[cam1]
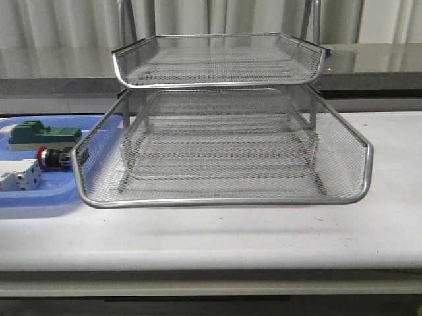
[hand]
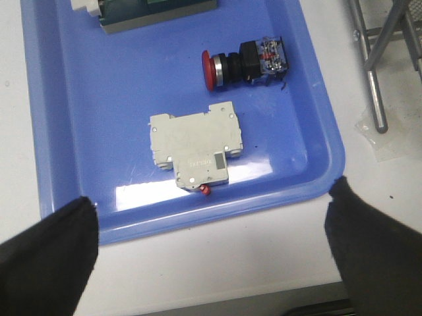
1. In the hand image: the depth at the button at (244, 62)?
291 millimetres
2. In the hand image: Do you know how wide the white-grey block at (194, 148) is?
76 millimetres
